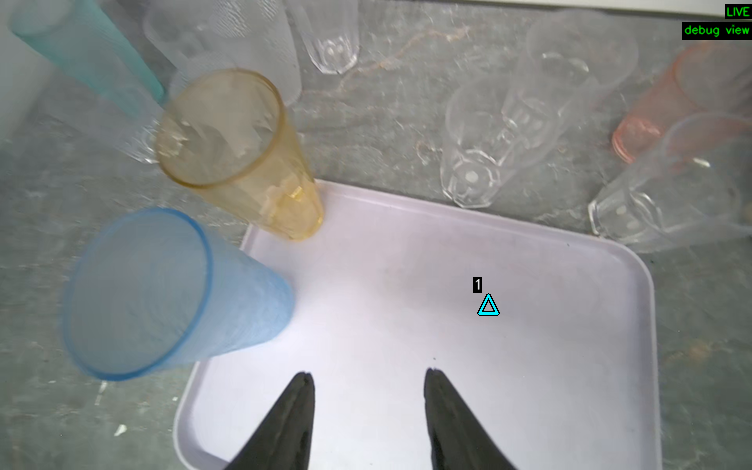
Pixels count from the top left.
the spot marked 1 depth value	24.7 cm
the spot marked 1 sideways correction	11.6 cm to the right
